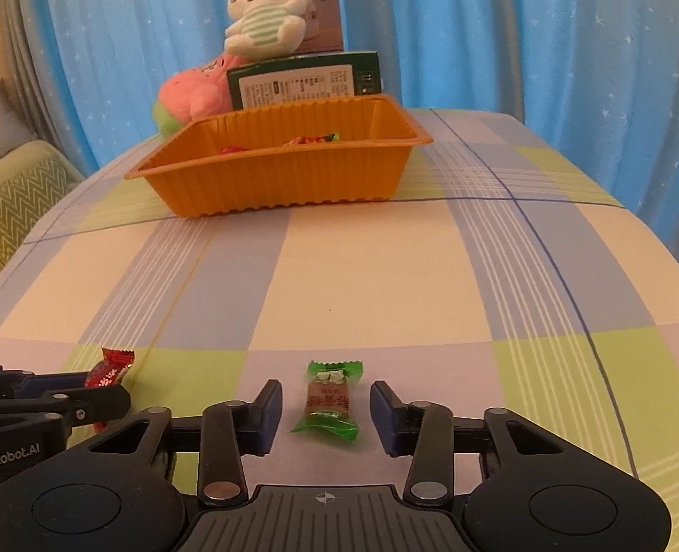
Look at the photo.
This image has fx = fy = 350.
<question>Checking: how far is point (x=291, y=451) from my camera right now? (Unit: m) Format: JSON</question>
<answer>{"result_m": 0.15}</answer>
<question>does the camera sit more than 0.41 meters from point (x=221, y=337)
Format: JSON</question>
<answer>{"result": false}</answer>
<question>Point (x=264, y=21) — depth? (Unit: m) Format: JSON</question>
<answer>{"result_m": 0.38}</answer>
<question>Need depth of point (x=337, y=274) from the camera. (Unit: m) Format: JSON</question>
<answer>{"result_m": 0.25}</answer>
